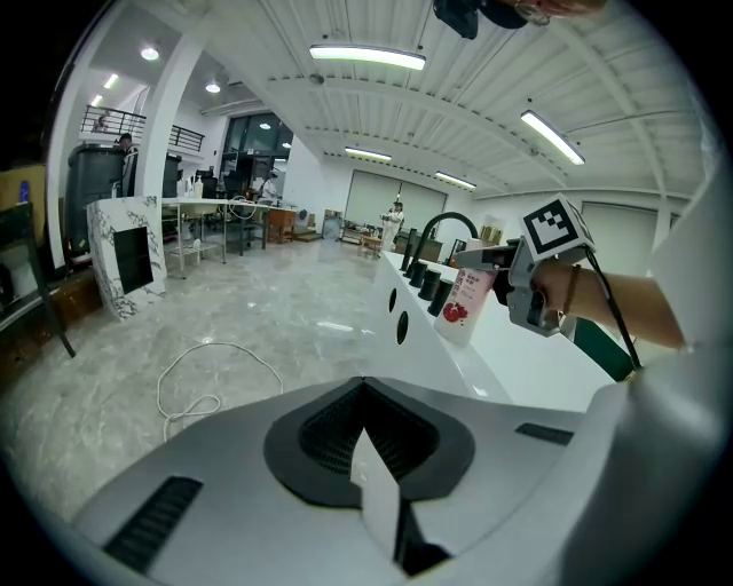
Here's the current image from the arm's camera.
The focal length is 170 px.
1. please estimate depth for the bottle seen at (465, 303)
0.28 m
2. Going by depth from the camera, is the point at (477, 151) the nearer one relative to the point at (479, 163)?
yep
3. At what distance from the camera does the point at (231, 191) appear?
2.46 m
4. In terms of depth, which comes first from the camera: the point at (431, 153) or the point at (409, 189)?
the point at (431, 153)
